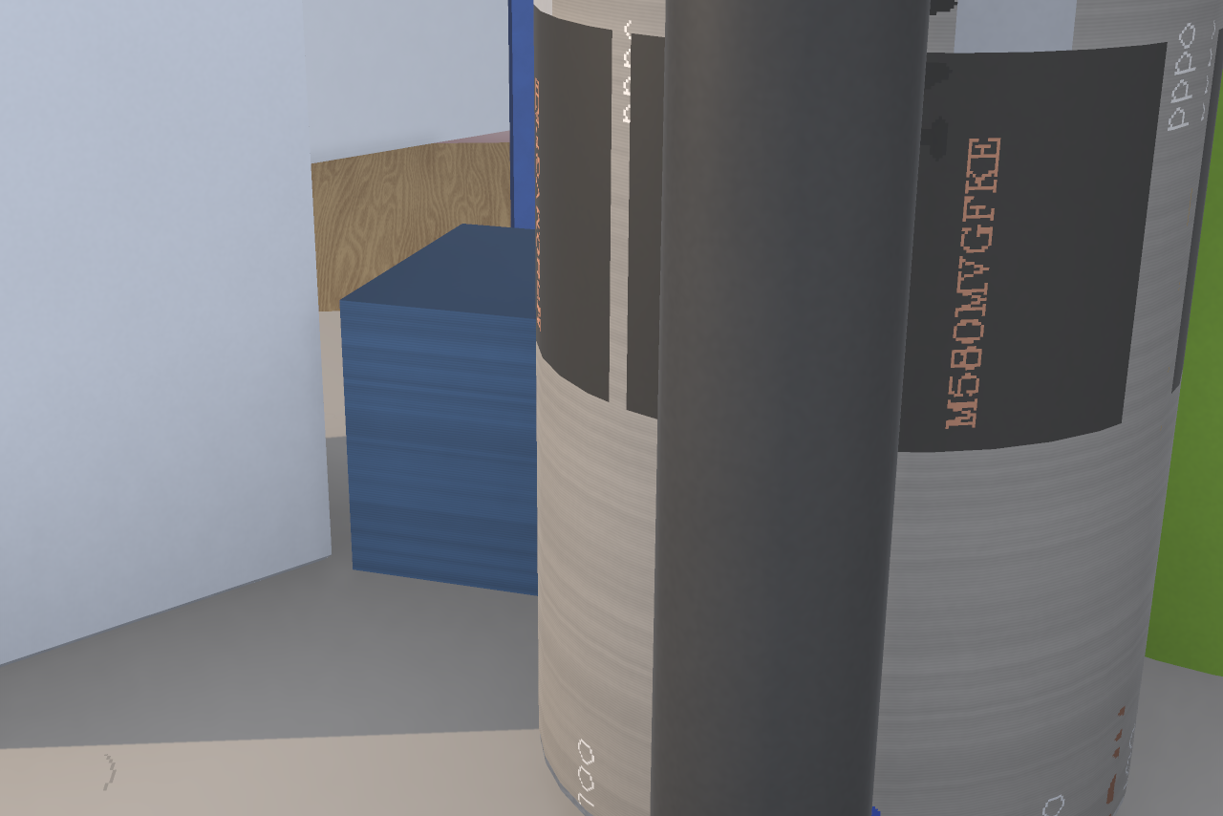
What depth does the camera see pixel (x=654, y=420) at?
Answer: 0.15m
how far pixel (x=142, y=814) from pixel (x=532, y=211)
Answer: 2.66m
How far is pixel (x=181, y=524) from me, looking through this camera?
Answer: 0.22m
